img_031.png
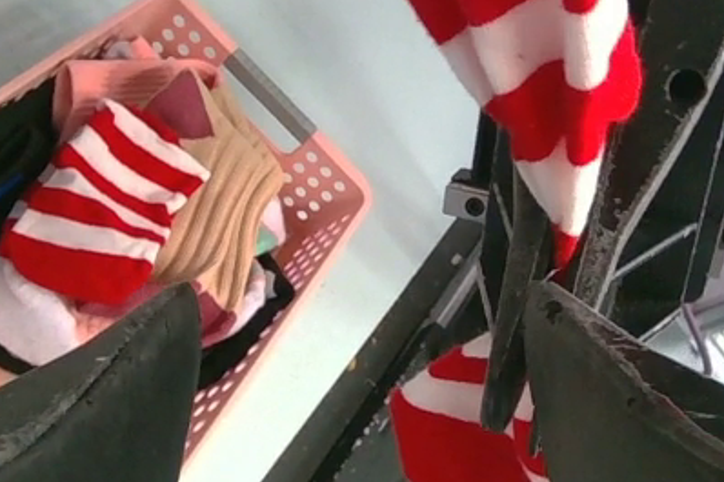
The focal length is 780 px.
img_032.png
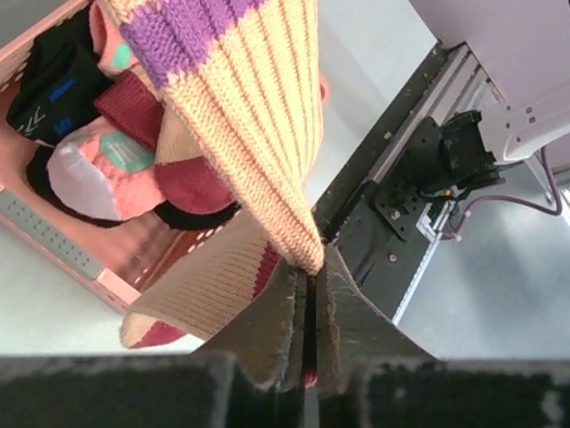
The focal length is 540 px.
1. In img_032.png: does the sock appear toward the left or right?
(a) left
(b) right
(a) left
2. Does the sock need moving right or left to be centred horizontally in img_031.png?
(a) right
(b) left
(a) right
